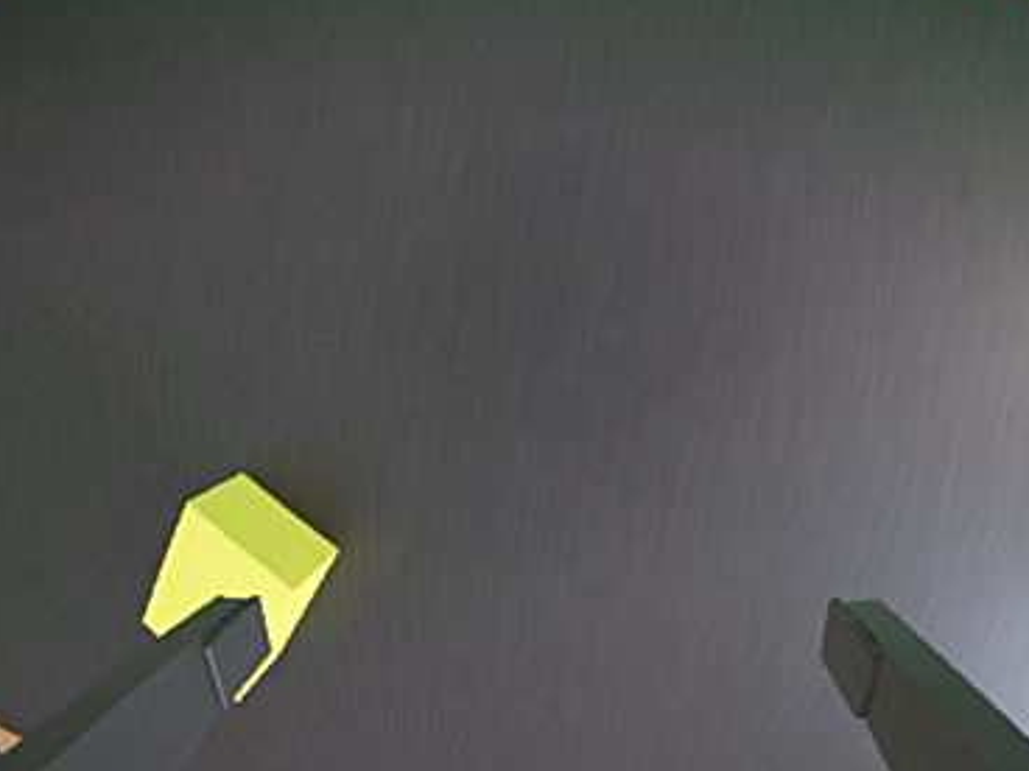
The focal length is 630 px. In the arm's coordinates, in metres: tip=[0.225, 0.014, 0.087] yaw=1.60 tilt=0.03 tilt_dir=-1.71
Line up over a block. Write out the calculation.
Block: pixel (239, 560)
Going straight down, the gripper lands at: (564, 510)
Offset right in the picture ≈ -0.078 m
Offset up in the picture ≈ -0.004 m
Picture right, in the arm's axes = (cos(yaw), sin(yaw)) = (cos(1.60), sin(1.60)) = (-0.029, 1.000)
Picture up, in the arm's axes = (-sin(yaw), cos(yaw)) = (-1.000, -0.029)
Move = offset right × picture right + offset up × picture up = -0.078 × (-0.029, 1.000) + (-0.004) × (-1.000, -0.029) = (0.006, -0.078) m
Target = tip + move = (0.225, 0.014) + (0.006, -0.078) = (0.231, -0.064) m
Length of the move = √(0.006² + (-0.078)²) = 0.078 m
Lined up before the move (within 0.02 m)? 0.078 ≥ 0.02, so no
